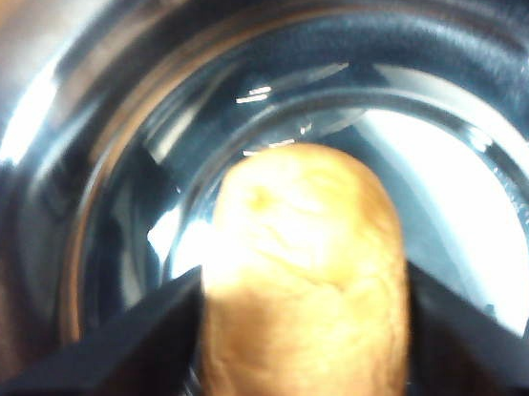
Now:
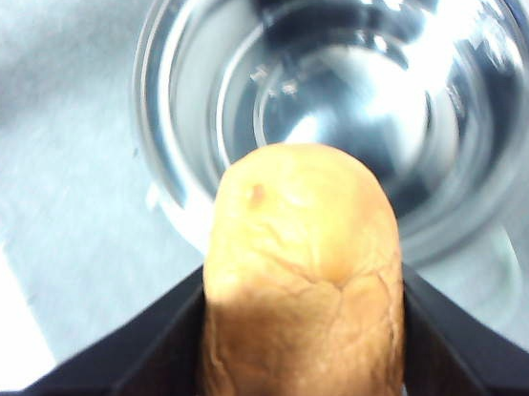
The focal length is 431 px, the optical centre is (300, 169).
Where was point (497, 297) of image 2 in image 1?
out of view
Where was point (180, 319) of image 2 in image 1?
on the gripper
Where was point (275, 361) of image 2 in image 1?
moved
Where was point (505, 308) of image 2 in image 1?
out of view
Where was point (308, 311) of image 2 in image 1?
moved
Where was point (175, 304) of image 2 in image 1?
on the gripper
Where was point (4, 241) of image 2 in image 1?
out of view
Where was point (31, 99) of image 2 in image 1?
out of view
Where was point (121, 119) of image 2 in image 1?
out of view
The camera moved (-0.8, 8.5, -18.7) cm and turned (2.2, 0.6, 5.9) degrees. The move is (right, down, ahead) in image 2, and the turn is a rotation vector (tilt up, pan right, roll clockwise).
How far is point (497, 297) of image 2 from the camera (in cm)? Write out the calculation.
Same point in image 1: out of view, so can't triangulate
Depth by eye ~ 33.8 cm
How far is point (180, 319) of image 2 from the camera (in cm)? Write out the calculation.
Same point in image 1: it moves with the camera, so can't triangulate
Depth by eye ~ 9.1 cm
